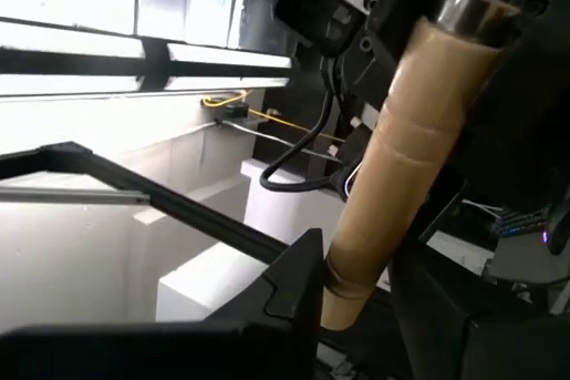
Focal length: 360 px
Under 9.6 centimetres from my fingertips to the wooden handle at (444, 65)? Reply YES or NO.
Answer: YES
